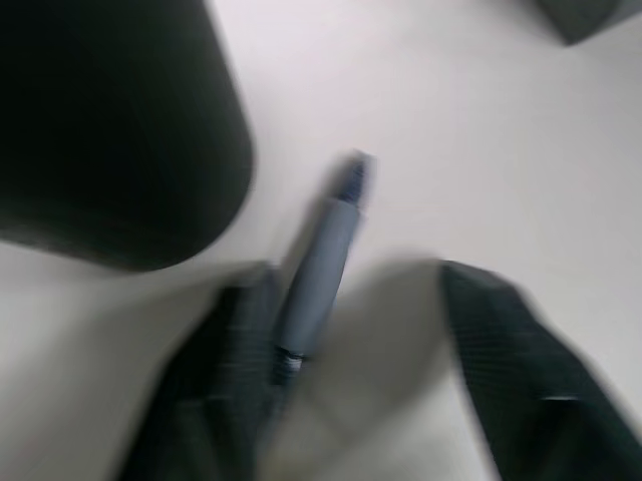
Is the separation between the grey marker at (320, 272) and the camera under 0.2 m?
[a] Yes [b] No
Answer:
a
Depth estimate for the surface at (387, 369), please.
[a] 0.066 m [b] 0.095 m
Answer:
b
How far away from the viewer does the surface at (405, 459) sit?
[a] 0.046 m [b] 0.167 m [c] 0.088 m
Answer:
c
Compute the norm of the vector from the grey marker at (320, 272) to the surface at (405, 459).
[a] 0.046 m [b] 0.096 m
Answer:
a
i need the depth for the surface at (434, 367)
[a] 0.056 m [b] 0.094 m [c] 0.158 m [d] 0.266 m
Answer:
b
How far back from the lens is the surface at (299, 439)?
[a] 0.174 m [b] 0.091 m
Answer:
b
